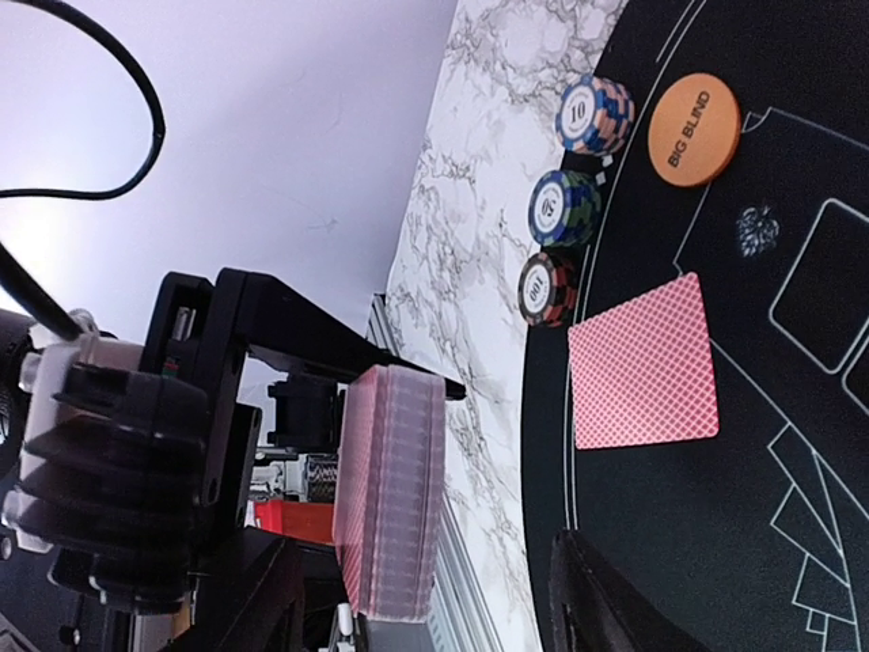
What distance lies between the orange BIG BLIND button and the tips of the gripper?
0.178m in a straight line.

